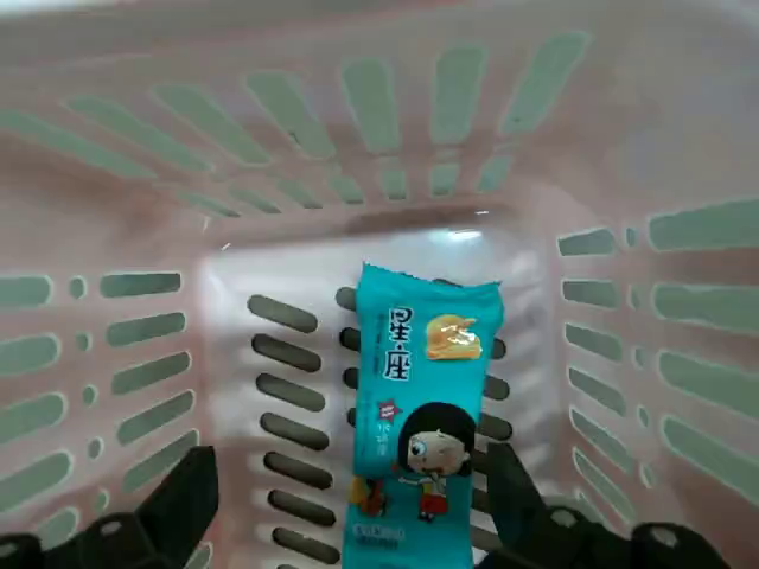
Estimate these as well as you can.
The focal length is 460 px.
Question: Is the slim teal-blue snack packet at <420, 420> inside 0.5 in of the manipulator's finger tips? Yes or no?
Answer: No

